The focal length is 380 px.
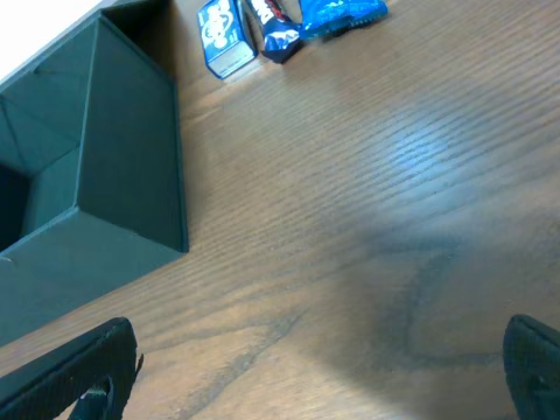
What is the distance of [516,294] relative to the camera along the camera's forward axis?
0.491 ft

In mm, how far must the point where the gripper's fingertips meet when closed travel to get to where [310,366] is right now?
98

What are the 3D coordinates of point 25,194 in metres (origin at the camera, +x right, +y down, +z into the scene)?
(-0.249, -0.015, 0.393)

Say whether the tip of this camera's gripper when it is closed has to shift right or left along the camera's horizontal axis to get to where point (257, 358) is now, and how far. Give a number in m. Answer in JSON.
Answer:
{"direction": "left", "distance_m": 0.020}

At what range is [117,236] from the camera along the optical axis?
0.224 meters

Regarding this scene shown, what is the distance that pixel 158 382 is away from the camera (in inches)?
8.93

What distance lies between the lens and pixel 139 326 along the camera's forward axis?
25.3cm

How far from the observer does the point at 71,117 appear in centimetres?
36.0

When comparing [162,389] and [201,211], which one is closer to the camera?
[162,389]

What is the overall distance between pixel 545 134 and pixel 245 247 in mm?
171

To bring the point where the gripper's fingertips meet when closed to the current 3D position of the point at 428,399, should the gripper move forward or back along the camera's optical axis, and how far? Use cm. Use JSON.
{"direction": "forward", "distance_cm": 5.7}

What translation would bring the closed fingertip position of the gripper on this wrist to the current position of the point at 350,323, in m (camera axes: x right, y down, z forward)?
(0.026, 0.021, 0.087)

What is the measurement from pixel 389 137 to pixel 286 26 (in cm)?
11.7

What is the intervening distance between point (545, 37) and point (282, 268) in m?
0.189

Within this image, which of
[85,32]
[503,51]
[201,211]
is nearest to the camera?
[503,51]

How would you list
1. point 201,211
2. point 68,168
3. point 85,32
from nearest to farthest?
point 201,211 < point 85,32 < point 68,168

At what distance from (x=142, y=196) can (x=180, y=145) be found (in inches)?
3.05

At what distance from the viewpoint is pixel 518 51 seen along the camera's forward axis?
0.192m

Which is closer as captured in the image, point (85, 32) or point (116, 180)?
point (116, 180)

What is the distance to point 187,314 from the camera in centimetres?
23.6

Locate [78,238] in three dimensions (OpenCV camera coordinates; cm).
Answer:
(-11.0, 1.6, 21.8)

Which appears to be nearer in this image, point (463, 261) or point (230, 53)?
point (463, 261)

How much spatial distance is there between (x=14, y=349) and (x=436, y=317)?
0.317 metres

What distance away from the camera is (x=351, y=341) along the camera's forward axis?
0.584 ft

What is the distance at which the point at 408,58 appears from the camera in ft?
0.749

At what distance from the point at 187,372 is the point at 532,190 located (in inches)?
7.99

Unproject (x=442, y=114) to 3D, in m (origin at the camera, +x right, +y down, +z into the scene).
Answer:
(0.090, -0.052, 0.201)
